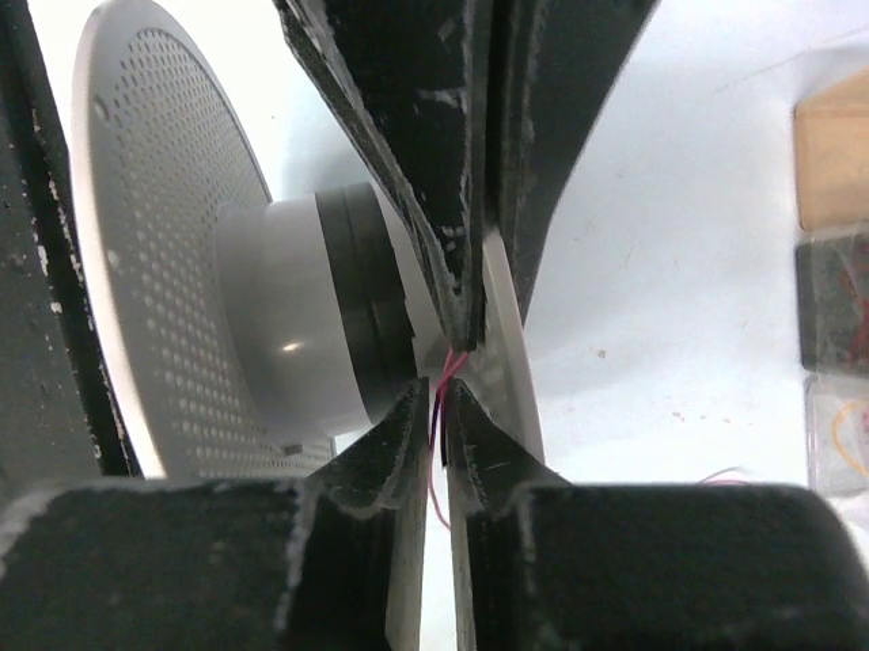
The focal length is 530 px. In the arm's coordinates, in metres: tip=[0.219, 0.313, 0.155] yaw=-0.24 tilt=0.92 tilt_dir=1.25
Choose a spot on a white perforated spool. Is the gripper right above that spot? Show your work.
White perforated spool: pixel (160, 149)
Going straight down, the gripper lands at: (435, 387)
Gap right in the picture ≈ -0.064 m
Gap up in the picture ≈ 0.057 m
Picture right, in the arm's axes = (cos(yaw), sin(yaw)) = (cos(-0.24), sin(-0.24)) = (0.971, -0.238)
Picture up, in the arm's axes = (-sin(yaw), cos(yaw)) = (0.238, 0.971)
Move = gap right * picture right + gap up * picture up = -0.064 * (0.971, -0.238) + 0.057 * (0.238, 0.971) = (-0.049, 0.071) m
New position = tip + move = (0.219, 0.313) + (-0.049, 0.071) = (0.170, 0.384) m
Distance to move = sqrt((-0.049)^2 + 0.071^2) = 0.086 m
Lined up (within 0.02 m)? 0.086 >= 0.02, so no
